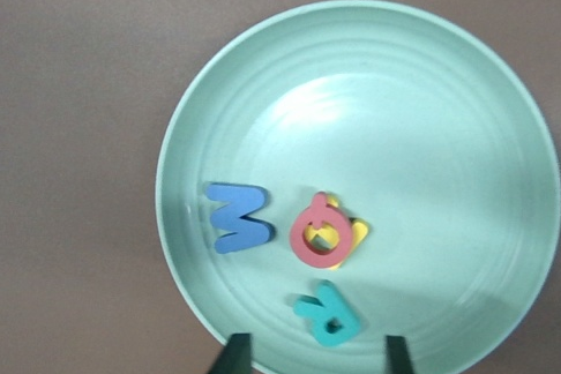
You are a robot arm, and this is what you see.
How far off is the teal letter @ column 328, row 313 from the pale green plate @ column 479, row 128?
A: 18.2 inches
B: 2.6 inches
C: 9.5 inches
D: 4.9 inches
D
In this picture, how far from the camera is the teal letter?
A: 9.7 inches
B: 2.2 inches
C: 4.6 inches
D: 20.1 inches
A
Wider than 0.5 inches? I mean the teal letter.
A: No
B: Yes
B
